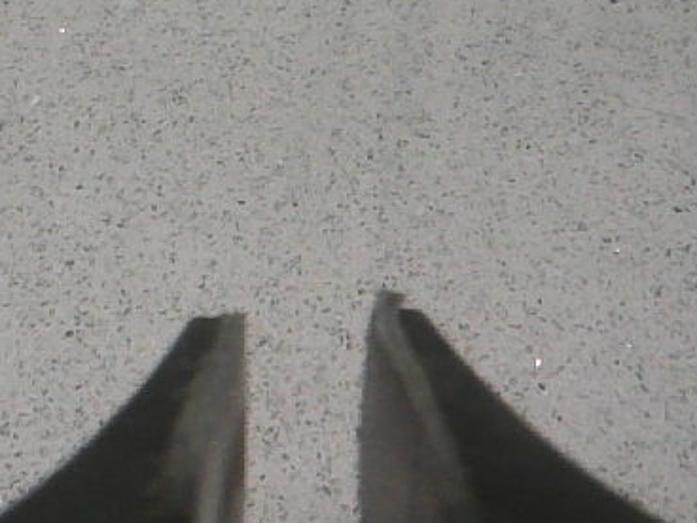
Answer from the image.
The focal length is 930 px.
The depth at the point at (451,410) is 0.092 m.
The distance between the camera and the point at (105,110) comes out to 0.383 m.
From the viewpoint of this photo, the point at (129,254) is 0.343 m away.
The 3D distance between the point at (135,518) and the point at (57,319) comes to 0.271 m.
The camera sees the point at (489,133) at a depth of 0.377 m.
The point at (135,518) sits 0.071 m from the camera.
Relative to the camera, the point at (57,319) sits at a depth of 0.328 m.
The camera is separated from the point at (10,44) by 0.405 m.
